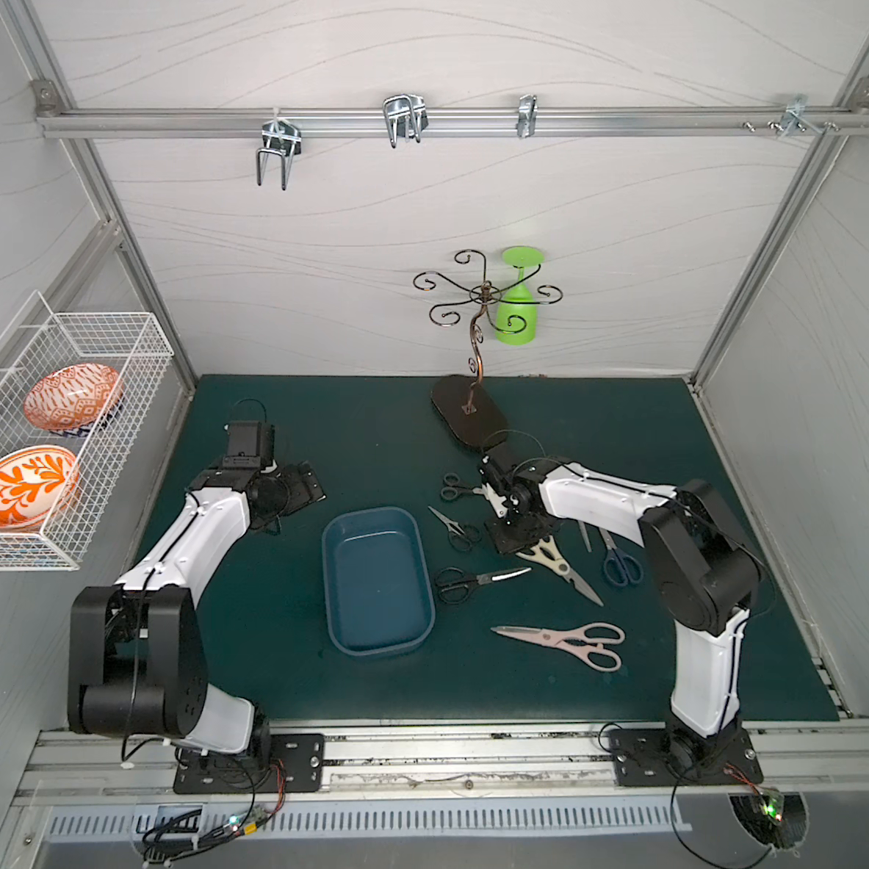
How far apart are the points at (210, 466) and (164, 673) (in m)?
0.314
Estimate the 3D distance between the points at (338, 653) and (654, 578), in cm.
46.9
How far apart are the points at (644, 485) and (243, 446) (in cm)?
50.0
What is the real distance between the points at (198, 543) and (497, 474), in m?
0.436
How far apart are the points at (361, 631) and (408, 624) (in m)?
0.077
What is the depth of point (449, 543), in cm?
97.3
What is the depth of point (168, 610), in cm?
44.0
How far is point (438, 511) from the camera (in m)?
1.018
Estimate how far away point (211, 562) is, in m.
0.551
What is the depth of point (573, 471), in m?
0.678
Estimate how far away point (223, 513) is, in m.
0.586
